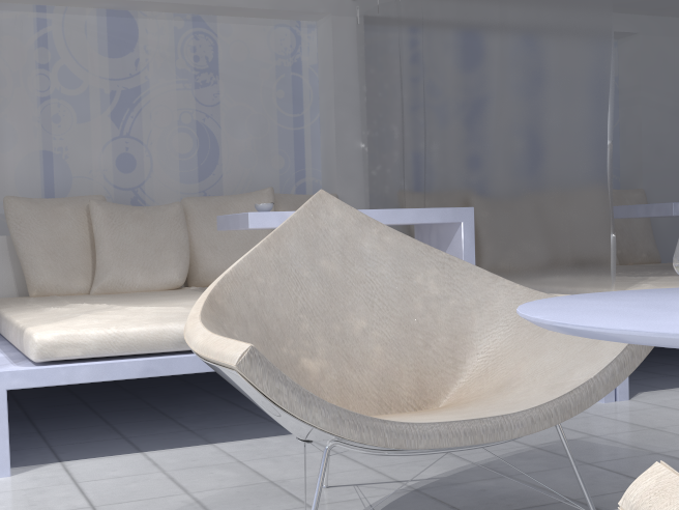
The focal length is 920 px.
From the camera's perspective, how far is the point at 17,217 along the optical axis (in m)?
4.37

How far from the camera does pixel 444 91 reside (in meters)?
4.40

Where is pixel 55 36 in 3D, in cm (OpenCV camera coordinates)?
(-147, -113, 470)

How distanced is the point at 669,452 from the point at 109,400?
2.15m

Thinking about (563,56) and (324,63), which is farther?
(324,63)

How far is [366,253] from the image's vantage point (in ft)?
7.33

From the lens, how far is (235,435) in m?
2.98

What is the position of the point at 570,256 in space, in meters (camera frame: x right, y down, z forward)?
(0.90, 0.01, 3.66)

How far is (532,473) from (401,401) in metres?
0.59

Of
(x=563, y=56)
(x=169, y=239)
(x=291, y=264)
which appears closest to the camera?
(x=291, y=264)

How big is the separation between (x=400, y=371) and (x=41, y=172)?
124 inches

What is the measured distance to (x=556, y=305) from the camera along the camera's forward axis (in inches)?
51.6

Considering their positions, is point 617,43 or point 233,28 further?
point 617,43

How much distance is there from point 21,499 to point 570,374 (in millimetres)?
1396

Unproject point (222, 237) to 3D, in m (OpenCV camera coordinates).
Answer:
(-0.61, -0.09, 4.75)

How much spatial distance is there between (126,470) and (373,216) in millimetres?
1727

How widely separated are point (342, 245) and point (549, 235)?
1752mm

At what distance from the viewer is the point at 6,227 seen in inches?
181

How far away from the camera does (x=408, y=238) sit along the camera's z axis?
2.27m

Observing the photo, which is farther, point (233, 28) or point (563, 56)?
point (233, 28)

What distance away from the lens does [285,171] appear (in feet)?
17.3

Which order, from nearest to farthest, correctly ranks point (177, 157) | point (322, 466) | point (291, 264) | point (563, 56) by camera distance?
1. point (322, 466)
2. point (291, 264)
3. point (563, 56)
4. point (177, 157)

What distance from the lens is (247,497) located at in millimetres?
2265
